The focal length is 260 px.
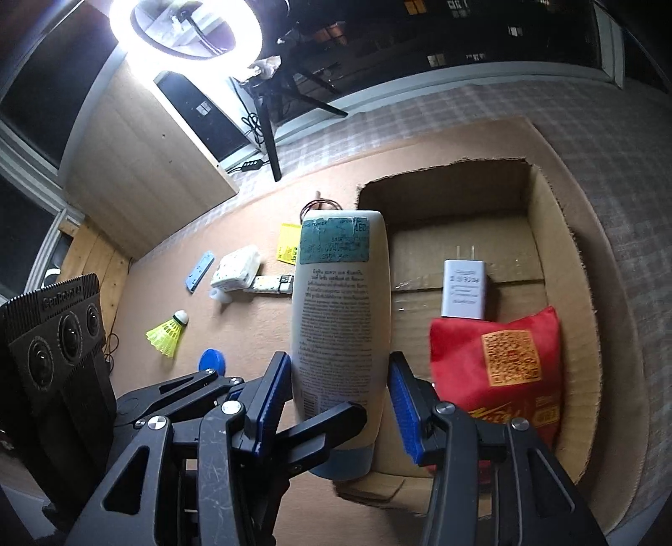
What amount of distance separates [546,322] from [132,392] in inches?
10.97

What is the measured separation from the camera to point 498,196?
0.653 ft

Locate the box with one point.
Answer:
[564,234]

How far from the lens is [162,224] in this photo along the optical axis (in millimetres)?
565

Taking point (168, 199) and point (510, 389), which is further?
point (168, 199)

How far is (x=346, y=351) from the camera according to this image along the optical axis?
10.6 cm

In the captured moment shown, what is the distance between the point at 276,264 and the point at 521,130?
391mm

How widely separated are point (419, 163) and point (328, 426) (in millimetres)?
313

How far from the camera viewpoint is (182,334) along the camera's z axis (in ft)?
1.273

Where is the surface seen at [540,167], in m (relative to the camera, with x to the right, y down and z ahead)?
(0.239, -0.146, 0.207)

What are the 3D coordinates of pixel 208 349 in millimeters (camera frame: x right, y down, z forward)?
(-178, 79, 321)

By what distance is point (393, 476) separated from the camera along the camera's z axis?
0.551 feet

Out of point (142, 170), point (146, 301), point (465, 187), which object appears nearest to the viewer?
point (465, 187)

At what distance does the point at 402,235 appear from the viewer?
0.254m

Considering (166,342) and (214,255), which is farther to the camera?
(214,255)

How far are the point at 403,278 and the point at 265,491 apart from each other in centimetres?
20.9

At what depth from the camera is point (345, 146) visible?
38.3 centimetres

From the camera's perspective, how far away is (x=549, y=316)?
141 millimetres
